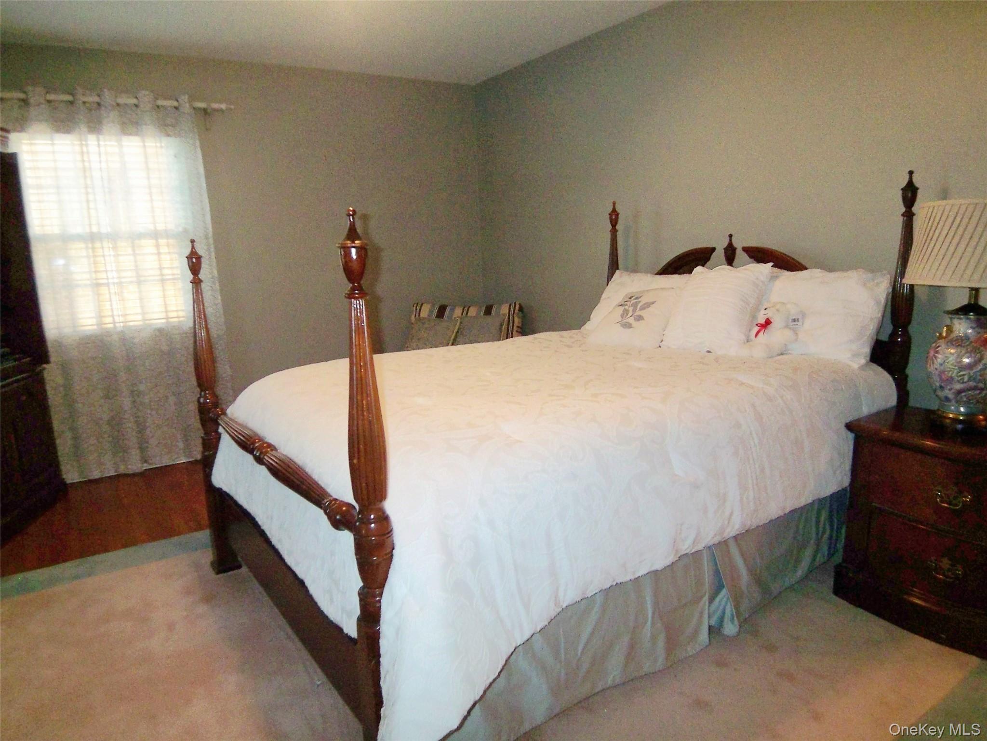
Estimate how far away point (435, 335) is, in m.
4.219
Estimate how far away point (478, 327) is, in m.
4.211
